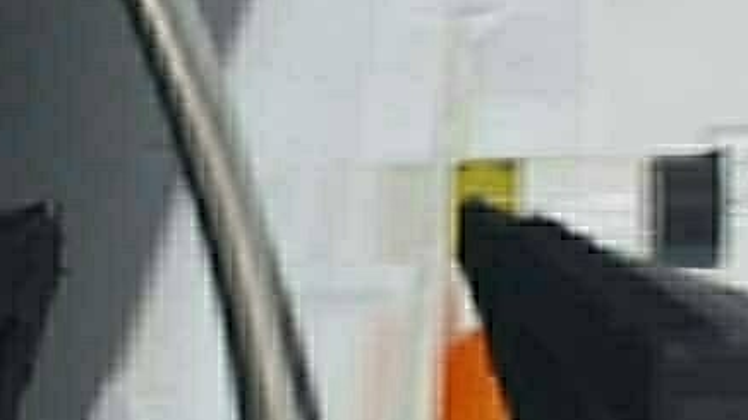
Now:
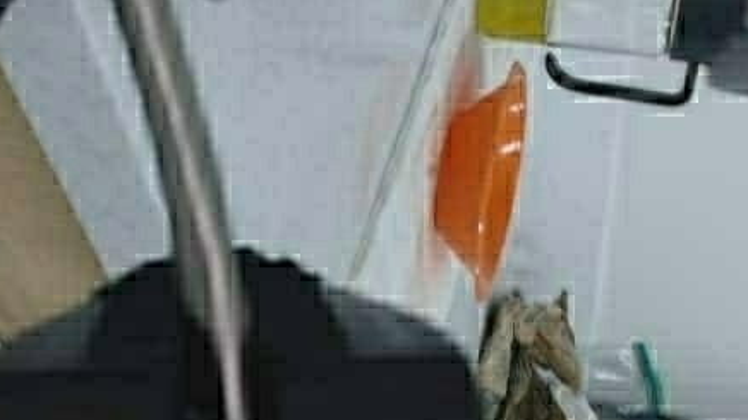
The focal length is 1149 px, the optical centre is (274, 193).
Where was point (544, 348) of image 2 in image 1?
out of view
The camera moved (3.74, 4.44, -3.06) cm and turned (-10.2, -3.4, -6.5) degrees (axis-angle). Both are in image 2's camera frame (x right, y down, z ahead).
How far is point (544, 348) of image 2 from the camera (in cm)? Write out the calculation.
Match in image 1: out of view, so can't triangulate
Depth ≈ 121.0 cm
